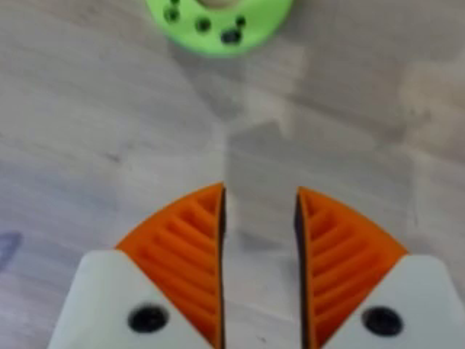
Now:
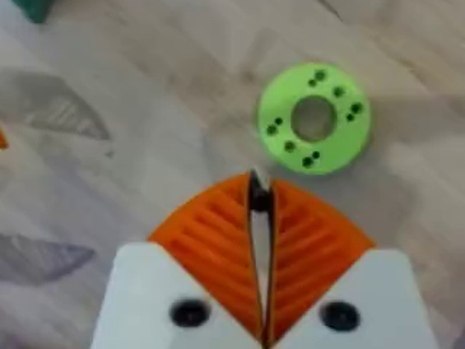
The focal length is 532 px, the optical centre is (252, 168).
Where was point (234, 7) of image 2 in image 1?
out of view
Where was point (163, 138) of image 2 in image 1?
[45, 67]
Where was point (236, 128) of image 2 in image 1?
[130, 24]
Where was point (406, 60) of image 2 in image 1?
out of view
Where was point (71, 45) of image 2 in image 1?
out of view
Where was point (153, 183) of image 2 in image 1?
[56, 129]
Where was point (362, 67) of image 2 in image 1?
out of view
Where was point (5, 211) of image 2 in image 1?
out of view
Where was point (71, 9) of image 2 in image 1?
out of view
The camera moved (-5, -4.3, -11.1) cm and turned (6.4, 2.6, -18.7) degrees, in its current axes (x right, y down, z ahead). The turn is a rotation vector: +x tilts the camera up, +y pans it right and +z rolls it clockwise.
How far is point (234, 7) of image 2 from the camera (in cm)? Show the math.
In image 1: out of view, so can't triangulate
Depth ≈ 43.7 cm
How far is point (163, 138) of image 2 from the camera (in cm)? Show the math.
In image 1: (45, 67)
Lens distortion: small
Corrected for the turn = (45, 67) rotated by (-6.4, -2.6, 18.7) degrees = (56, 61)
Disparity in x = 56 - 163 = -107 px
Pixels from centre = 56 - 252 = -196 px
Depth = (focal length × move right - pixels from centre × move ahead) / disparity = (532 × (-5) - (-196) × (-11.1)) / (-107) = (-2660 - 2175.6) / (-107) = -4835.6 / (-107) = 45.2 cm
